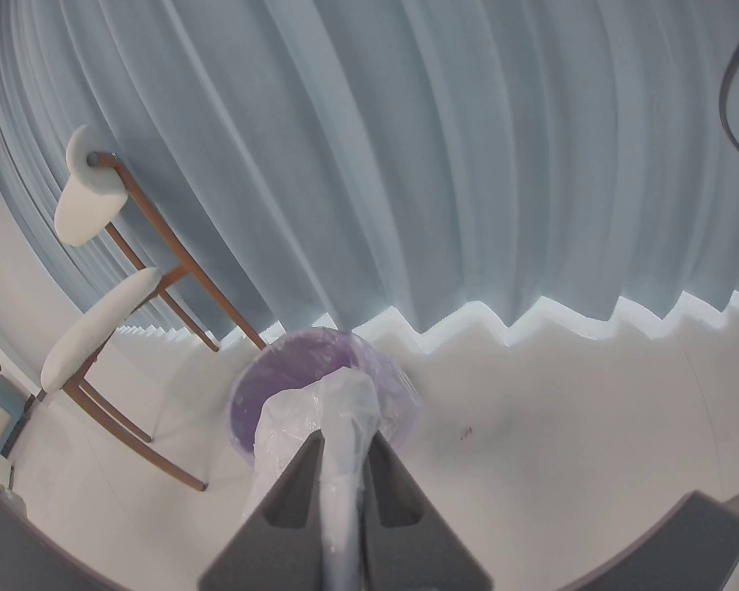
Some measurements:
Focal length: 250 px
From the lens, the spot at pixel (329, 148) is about 449 mm away.
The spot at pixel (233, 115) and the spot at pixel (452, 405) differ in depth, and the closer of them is the spot at pixel (233, 115).
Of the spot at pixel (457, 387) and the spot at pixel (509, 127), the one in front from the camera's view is the spot at pixel (509, 127).
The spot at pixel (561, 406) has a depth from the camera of 402 mm.
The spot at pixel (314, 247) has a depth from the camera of 562 mm.
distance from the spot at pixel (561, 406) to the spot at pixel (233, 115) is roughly 824 mm
